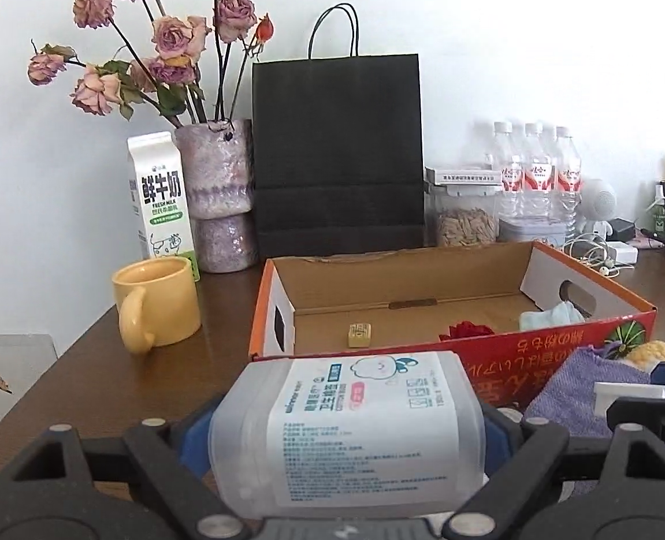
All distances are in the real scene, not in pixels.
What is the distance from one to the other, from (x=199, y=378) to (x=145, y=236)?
296 millimetres

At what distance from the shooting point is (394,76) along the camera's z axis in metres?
0.588

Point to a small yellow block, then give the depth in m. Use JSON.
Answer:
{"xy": [359, 334], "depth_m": 0.419}

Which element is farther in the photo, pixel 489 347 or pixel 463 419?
pixel 489 347

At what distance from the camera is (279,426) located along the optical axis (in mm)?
116

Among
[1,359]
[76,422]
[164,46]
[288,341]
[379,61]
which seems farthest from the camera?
[1,359]

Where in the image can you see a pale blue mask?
(547, 316)

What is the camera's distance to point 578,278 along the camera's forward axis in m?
0.406

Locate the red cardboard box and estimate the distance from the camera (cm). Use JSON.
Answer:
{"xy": [524, 365], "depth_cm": 28.5}

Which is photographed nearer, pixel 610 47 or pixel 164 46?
pixel 164 46

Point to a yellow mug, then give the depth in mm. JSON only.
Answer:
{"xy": [157, 302], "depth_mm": 427}

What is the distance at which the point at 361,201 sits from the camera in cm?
64.5

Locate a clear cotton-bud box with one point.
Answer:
[356,406]

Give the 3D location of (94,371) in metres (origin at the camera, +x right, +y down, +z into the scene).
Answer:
(-0.252, 0.103, 0.397)

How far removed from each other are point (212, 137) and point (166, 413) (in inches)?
16.58

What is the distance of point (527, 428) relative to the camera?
102 mm

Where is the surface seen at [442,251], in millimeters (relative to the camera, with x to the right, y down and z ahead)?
(127, -22, 491)

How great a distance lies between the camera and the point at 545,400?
0.252 m

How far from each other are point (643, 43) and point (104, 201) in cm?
115.2

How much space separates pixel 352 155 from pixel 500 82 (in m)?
0.326

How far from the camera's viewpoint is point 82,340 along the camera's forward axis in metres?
0.467

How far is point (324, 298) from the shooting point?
498 millimetres
